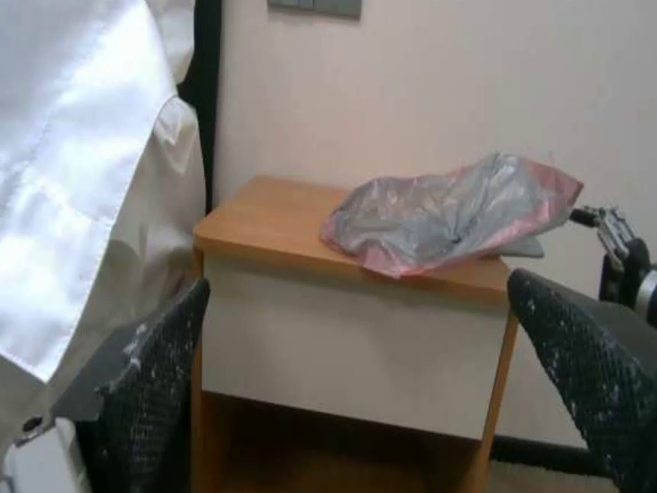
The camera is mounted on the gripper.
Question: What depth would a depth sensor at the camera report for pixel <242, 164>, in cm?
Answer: 74.4 centimeters.

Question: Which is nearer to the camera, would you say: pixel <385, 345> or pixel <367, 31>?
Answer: Pixel <385, 345>.

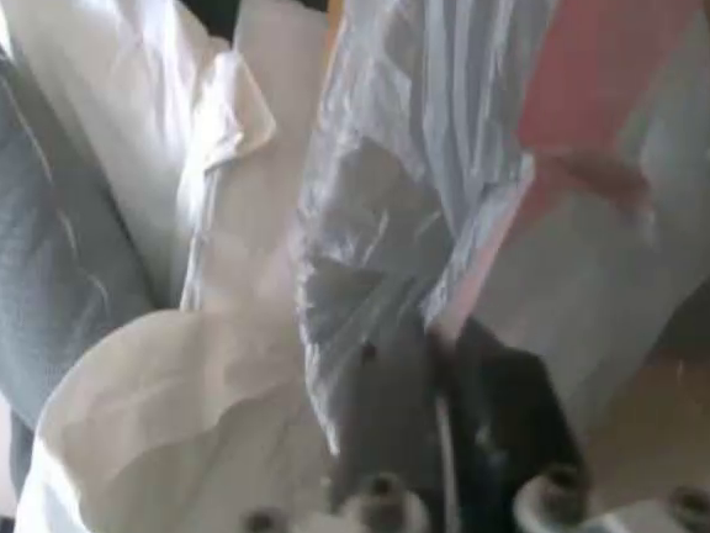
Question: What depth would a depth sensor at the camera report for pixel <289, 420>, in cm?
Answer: 51.0 centimeters.

